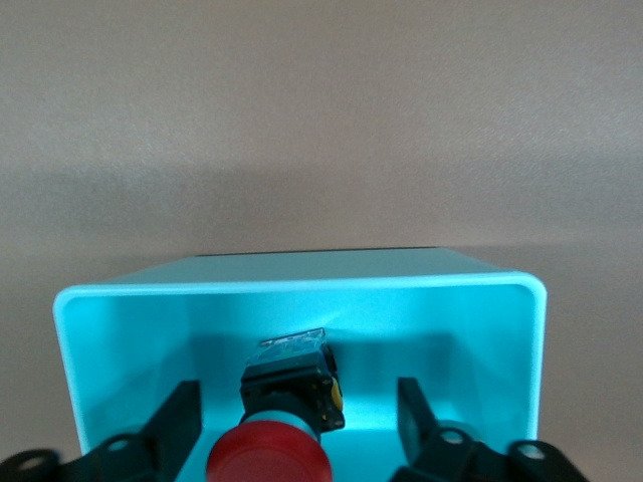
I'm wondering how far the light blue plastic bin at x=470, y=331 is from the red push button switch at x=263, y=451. 0.095 m
